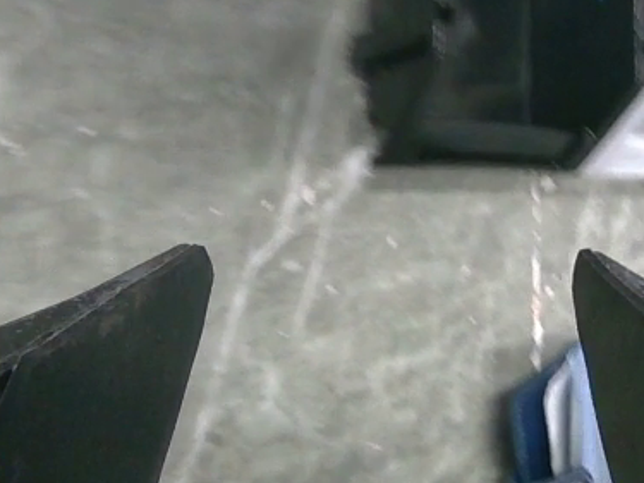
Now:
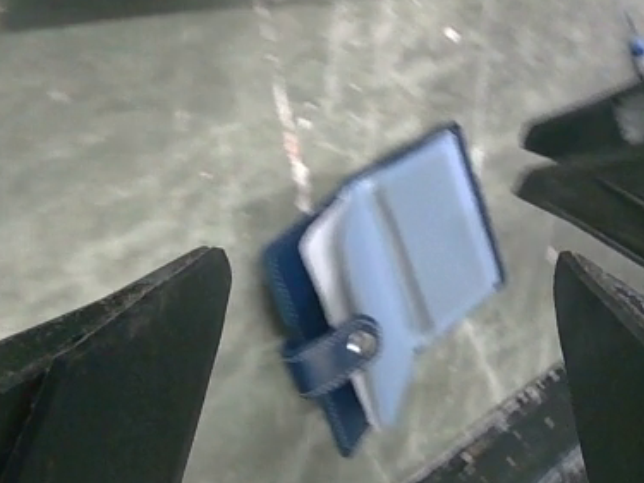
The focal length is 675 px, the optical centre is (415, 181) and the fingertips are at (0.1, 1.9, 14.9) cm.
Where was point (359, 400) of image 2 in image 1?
out of view
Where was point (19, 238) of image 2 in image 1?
[344, 344]
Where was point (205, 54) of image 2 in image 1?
[490, 225]
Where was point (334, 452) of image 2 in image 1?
out of view
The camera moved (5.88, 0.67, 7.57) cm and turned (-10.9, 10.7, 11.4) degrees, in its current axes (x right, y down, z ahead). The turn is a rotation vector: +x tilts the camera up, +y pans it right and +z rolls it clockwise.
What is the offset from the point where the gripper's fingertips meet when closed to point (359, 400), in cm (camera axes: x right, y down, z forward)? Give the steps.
Match in image 1: out of view, so can't triangulate
Estimated depth ≈ 29.4 cm
Right of the camera = (x - centre x) · depth / focal length = (359 - 415) · 29.4 / 675 = -2.4 cm
Down from the camera = (y - centre y) · depth / focal length = (400 - 181) · 29.4 / 675 = 9.5 cm
From the fingertips = (right, down, depth) - fingertips = (-2.4, 9.5, 29.4) - (0.1, 1.9, 14.9) = (-2.5, 7.6, 14.5) cm
Is that point where the fingertips would close? no
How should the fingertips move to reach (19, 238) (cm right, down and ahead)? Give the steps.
Match in image 1: (344, 344)
Lens distortion: small
Corrected for the turn = (344, 344) rotated by (10.9, -10.7, -11.4) degrees = (239, 240)
Parallax in x = 239 - 19 = 220 px
Pixels from centre = 239 - 415 = -176 px
Depth = (focal length · move right - pixels from centre · move ahead) / parallax = (675 · 5.88 - (-176) · 7.57) / 220 = (3969 - (-1332.32)) / 220 = 5301.32 / 220 = 24.1 cm
Right of the camera ≈ -14.3 cm
Down from the camera ≈ 2.0 cm
From the fingertips = (right, down, depth) - fingertips = (-14.3, 2.0, 24.1) - (0.1, 1.9, 14.9) = (-14.4, 0.1, 9.2) cm
Is that point where the fingertips would close? no
